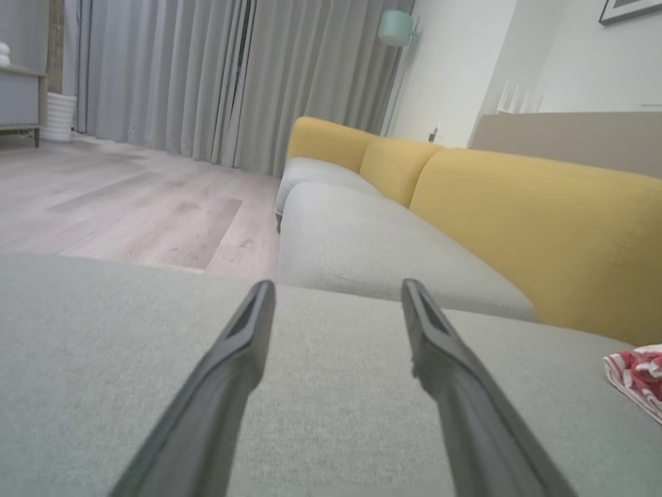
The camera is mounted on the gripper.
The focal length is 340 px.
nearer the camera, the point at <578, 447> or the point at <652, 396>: The point at <578, 447>
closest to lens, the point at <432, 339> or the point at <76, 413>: The point at <432, 339>
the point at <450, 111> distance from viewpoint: 2150 mm
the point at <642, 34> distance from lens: 1270 mm
